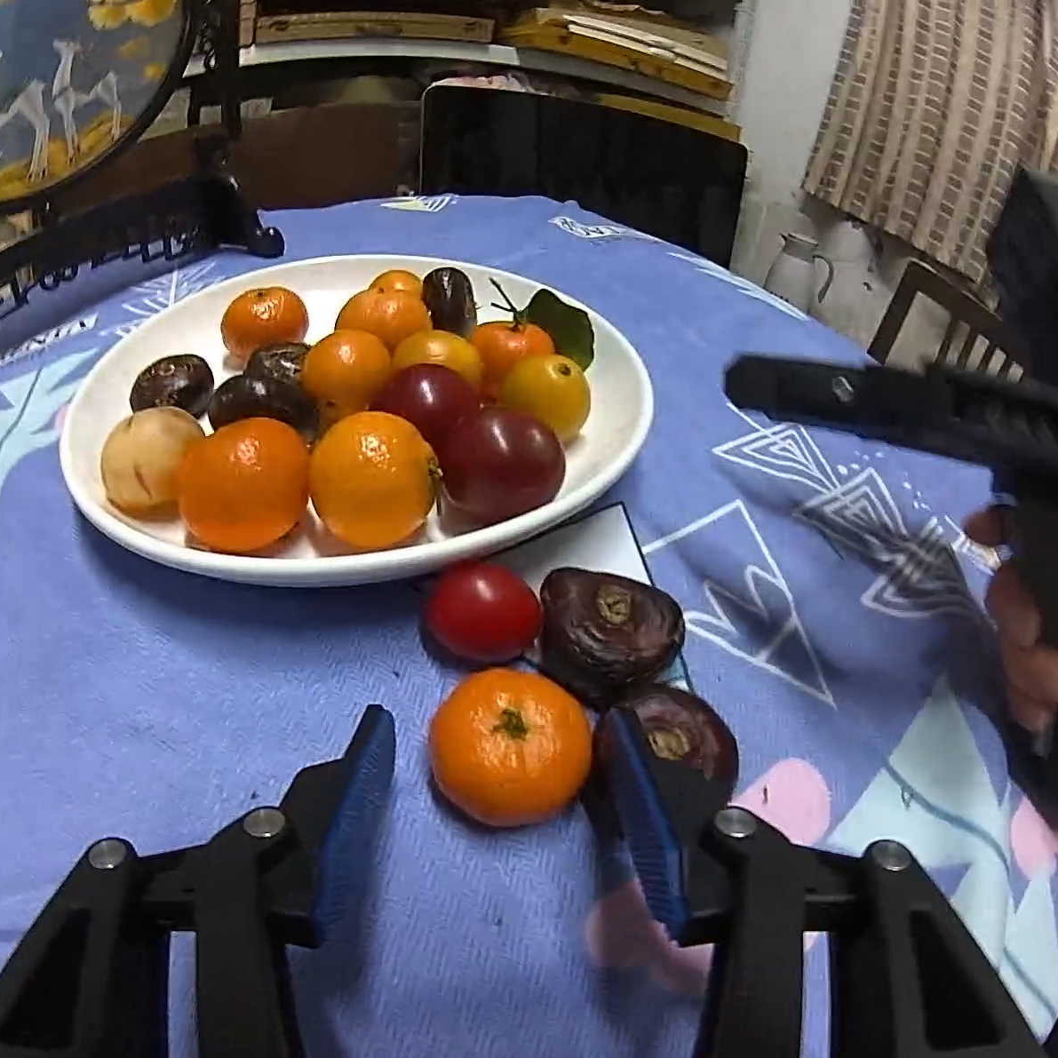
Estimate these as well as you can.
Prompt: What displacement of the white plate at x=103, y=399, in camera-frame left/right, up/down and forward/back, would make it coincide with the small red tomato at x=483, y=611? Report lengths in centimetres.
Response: Right: 17.4cm, down: 9.1cm, back: 4.4cm.

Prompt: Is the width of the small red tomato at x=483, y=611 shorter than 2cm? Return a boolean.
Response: False

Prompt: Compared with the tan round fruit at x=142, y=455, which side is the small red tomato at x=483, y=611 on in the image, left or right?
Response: Right.

